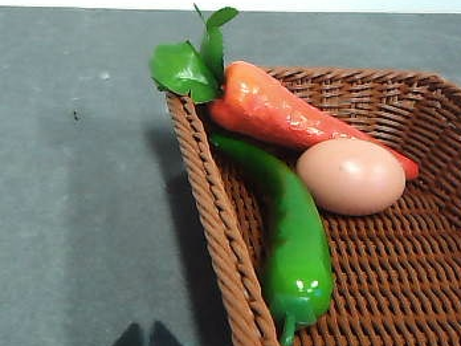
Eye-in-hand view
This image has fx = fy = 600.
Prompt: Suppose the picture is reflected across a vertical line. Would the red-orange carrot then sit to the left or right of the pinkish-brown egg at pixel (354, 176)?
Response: right

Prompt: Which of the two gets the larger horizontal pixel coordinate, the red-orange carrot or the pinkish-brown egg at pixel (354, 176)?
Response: the pinkish-brown egg

